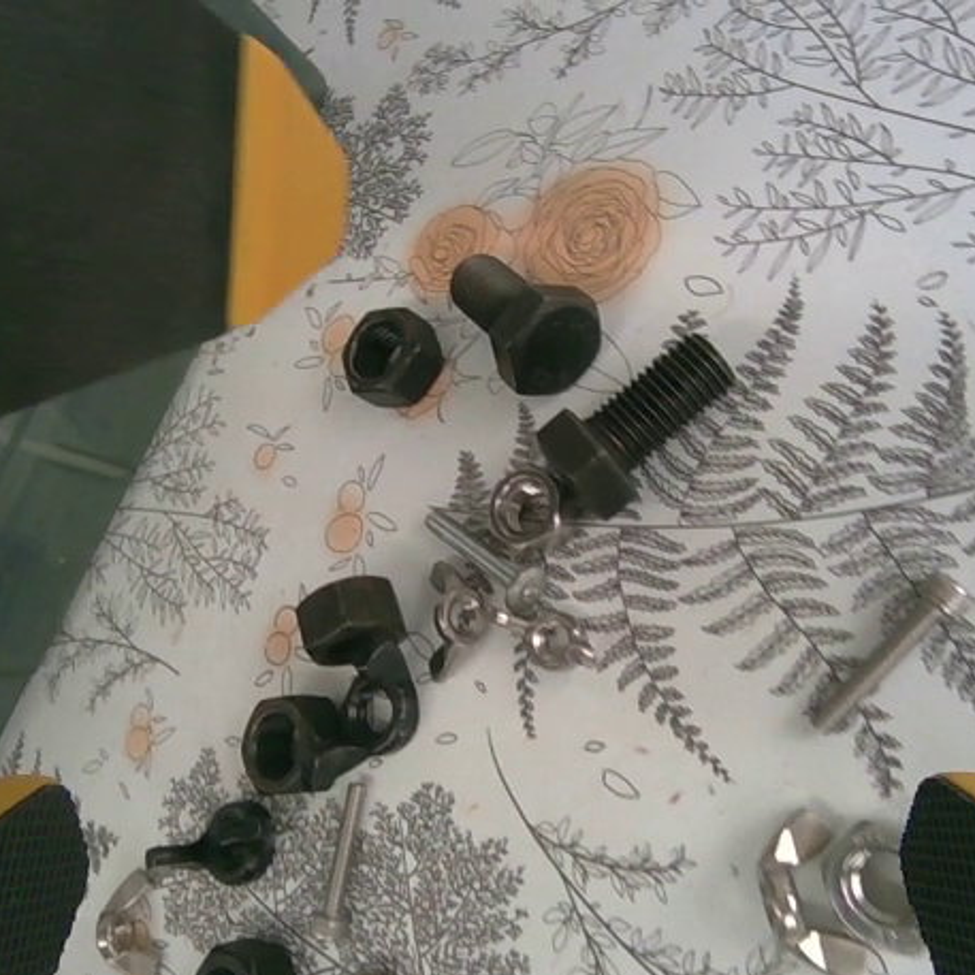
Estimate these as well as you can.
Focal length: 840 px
- width (the dark nut located at <391, 357>): 2.6 cm
- range the black screw located at <596, 453> to the dark nut located at <391, 357>: 8.1 cm
- the dark nut located at <391, 357> depth value: 22.4 cm
- the black screw located at <596, 453> depth value: 16.6 cm
